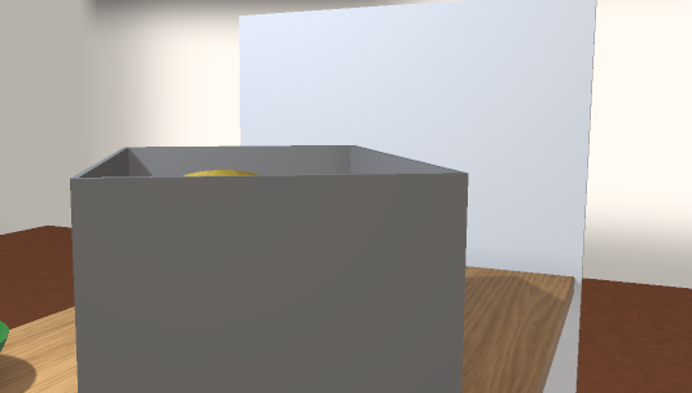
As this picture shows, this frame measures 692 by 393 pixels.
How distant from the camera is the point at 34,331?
2.711 ft

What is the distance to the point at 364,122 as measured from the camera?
49.92 inches

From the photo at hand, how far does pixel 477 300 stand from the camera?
101.9 centimetres

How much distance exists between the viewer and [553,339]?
2.836 feet

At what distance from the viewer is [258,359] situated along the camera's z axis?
21.29 inches

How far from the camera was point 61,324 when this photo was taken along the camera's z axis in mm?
854

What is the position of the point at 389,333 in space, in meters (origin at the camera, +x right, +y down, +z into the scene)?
(0.033, 0.107, 0.560)

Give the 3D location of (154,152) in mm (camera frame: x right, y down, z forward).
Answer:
(-245, -57, 886)

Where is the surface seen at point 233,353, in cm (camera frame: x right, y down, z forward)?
(-8.6, 12.0, 53.6)

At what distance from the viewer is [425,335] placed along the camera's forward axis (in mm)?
567

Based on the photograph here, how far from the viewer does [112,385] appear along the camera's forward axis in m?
0.520

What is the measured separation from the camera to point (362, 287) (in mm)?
551
